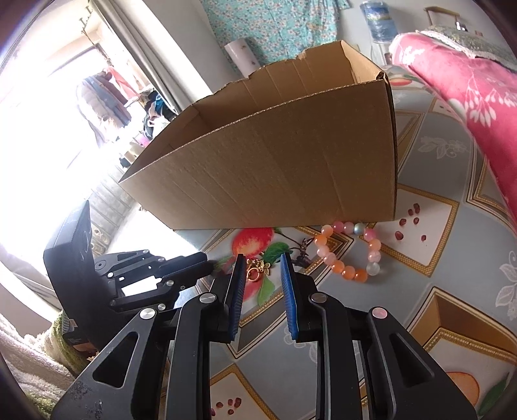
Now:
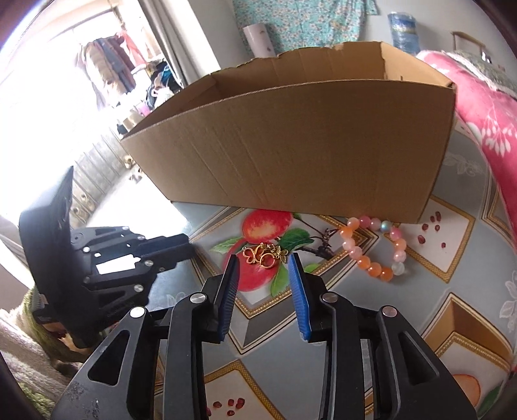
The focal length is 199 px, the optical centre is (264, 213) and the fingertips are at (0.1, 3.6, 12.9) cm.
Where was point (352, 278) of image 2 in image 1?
[329, 282]
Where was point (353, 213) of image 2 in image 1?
[327, 220]
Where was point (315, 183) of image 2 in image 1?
[280, 199]
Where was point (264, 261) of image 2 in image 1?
[250, 275]
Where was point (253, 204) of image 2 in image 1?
[239, 225]
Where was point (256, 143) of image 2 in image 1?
[220, 175]
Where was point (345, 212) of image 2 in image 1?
[319, 220]
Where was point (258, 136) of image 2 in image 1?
[219, 168]
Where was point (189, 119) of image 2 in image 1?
[165, 163]
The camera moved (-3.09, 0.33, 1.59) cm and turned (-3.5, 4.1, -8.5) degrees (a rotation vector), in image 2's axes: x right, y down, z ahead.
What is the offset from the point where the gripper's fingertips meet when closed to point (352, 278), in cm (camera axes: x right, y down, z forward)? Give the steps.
In image 1: (329, 282)
Lens distortion: too large to triangulate
Depth by eye ~ 12.2 cm
Right of the camera ~ 6.0 cm
Down from the camera ~ 4.5 cm
Offset = (right, down, depth) - fingertips = (6.0, 4.5, 12.2) - (0.1, 3.6, 12.9) = (5.9, 0.9, -0.7) cm
Between the fingers? no
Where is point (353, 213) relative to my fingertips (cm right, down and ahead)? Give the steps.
In image 1: (327, 220)
Lens distortion: too large to triangulate
Depth by eye ~ 14.3 cm
Right of the camera ~ 6.9 cm
Down from the camera ~ 0.0 cm
Offset = (right, down, depth) - fingertips = (6.9, 0.0, 14.3) - (0.1, 3.6, 12.9) = (6.8, -3.6, 1.4) cm
Between the fingers? no
